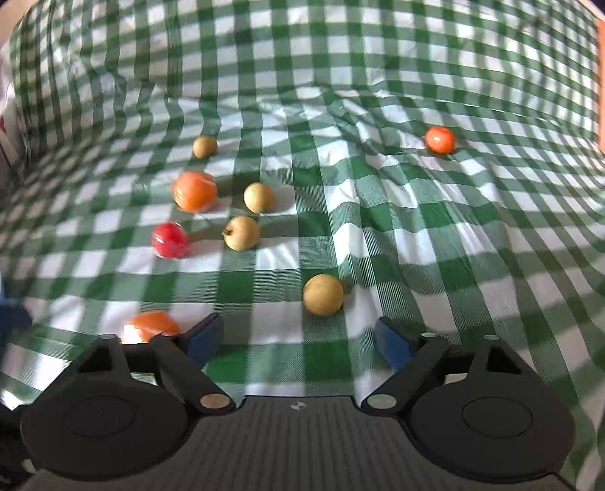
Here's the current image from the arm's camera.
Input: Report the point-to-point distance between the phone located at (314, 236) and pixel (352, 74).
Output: I'd need a view that shows the phone, and this one doesn't.
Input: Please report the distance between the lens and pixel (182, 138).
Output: About 339 mm.
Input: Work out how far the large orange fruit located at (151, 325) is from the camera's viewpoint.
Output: About 143 mm.
